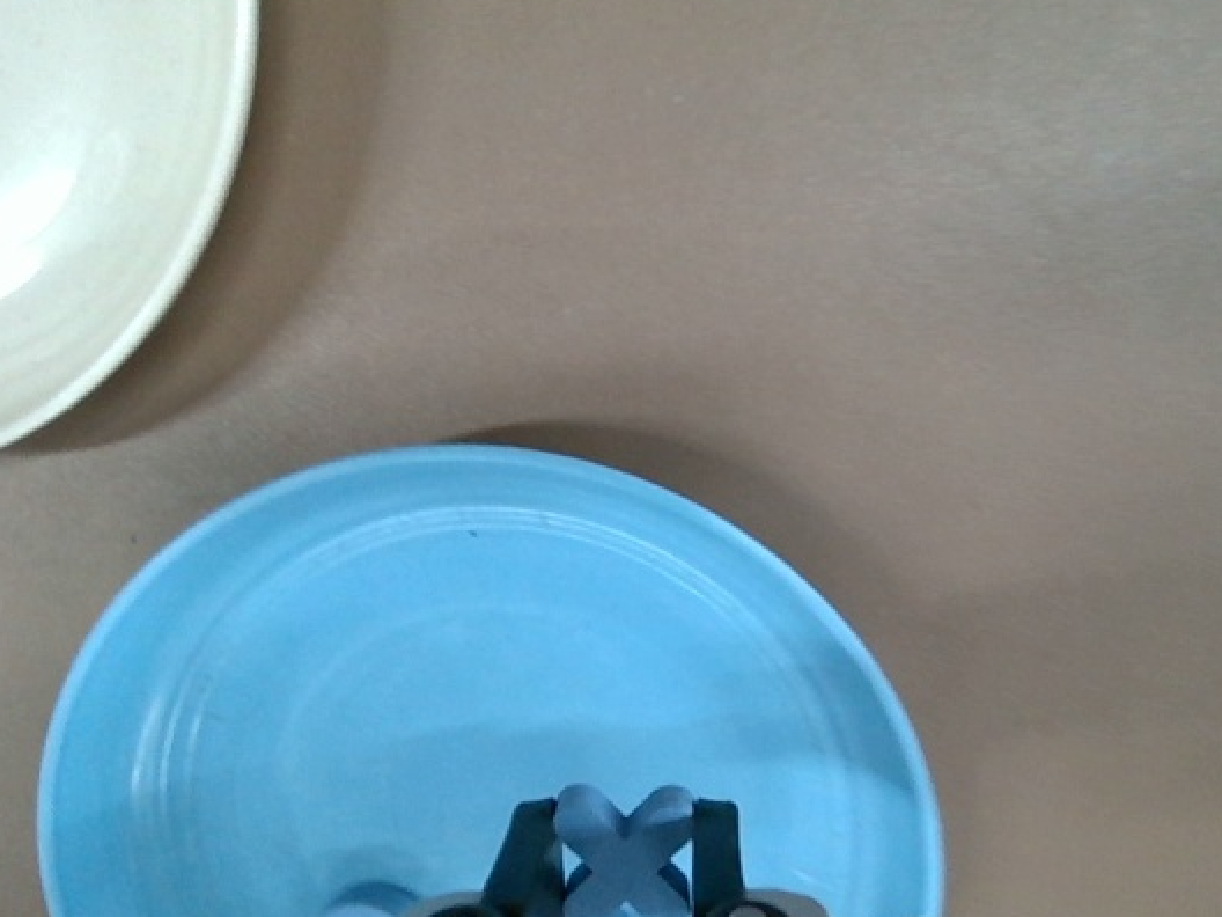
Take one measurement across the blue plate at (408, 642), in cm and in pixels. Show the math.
True size ~ 17.7 cm
Edge pixels: (45, 760), (876, 667)
Size in the image = sqrt((876 - 45)**2 + (760 - 667)**2) = 836 px
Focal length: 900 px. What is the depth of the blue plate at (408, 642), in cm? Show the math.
Depth = focal length * true size / size in the image = 900 * 17.7 / 836 = 19.1 cm
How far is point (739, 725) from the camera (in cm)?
20.8
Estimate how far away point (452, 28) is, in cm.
18.2
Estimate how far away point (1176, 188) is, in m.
0.185
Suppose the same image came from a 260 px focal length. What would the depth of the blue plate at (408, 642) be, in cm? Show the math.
Depth = focal length * true size / size in the image = 260 * 17.7 / 836 = 5.5 cm
